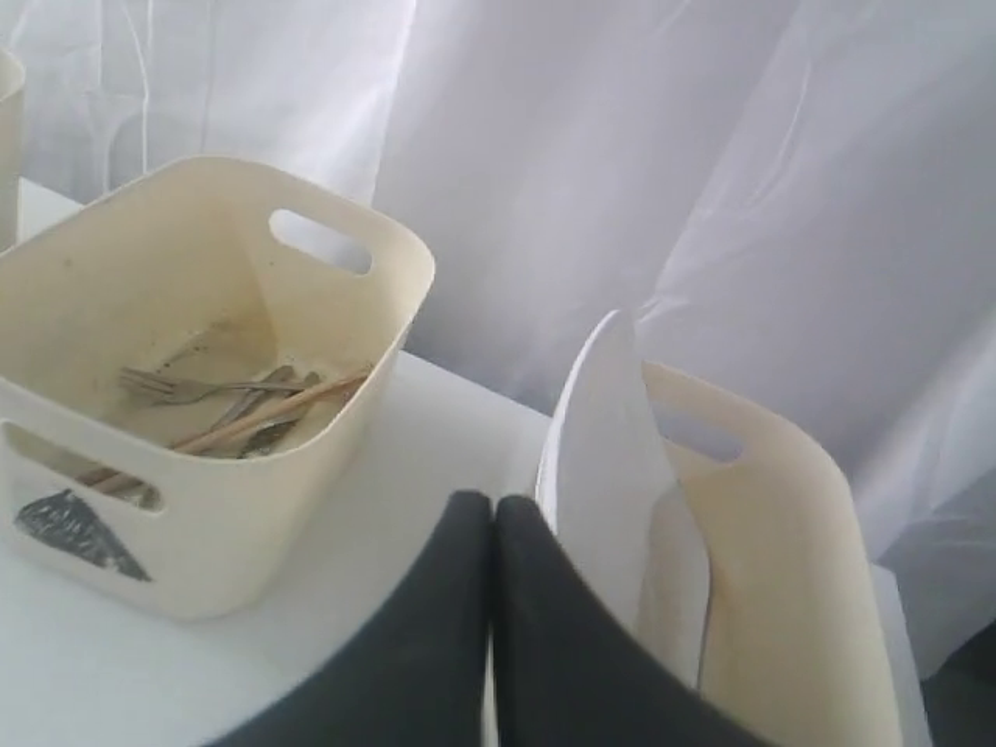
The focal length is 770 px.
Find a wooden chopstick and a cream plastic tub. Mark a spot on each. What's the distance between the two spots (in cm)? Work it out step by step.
Wooden chopstick: pixel (203, 442), depth: about 51.6 cm
Cream plastic tub: pixel (171, 271), depth: about 52.4 cm
Gap across the image: about 11.8 cm
Depth gap = 52.4 - 51.6 = 0.8 cm
Straight-line distance = sqrt(gap across the image^2 + depth gap^2) = sqrt(11.8^2 + 0.8^2) = 11.8 cm
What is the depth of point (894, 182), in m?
0.54
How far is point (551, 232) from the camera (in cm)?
63.2
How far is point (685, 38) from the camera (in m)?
0.52
